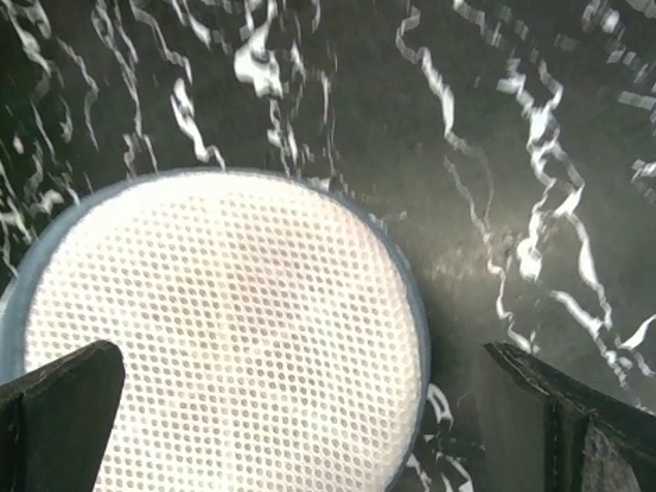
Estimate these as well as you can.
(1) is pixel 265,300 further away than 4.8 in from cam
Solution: Yep.
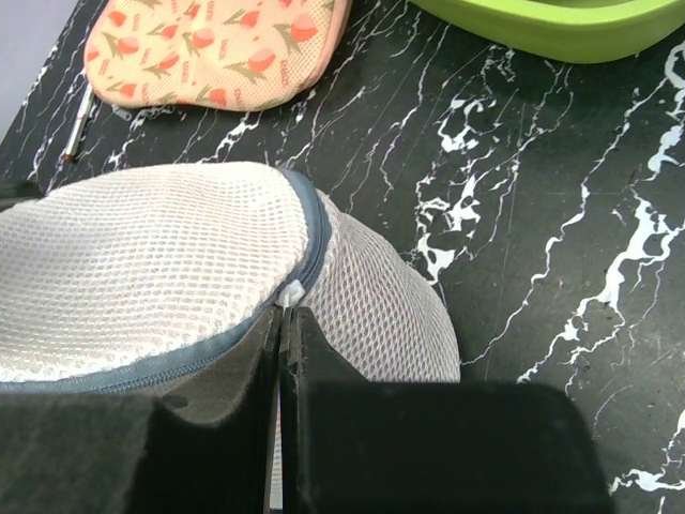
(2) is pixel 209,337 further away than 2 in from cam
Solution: Yep.
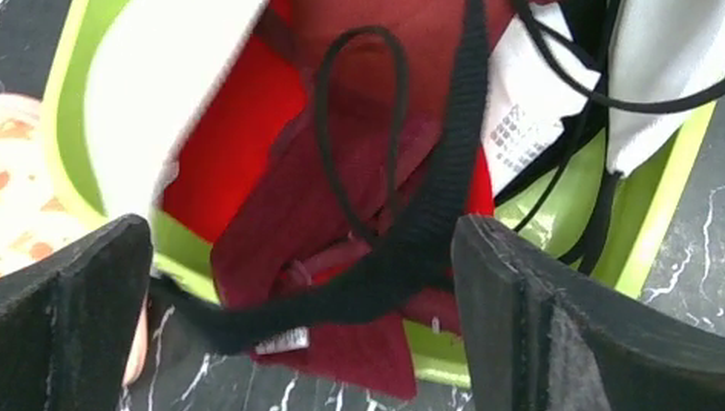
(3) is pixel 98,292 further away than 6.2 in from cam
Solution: Nope.
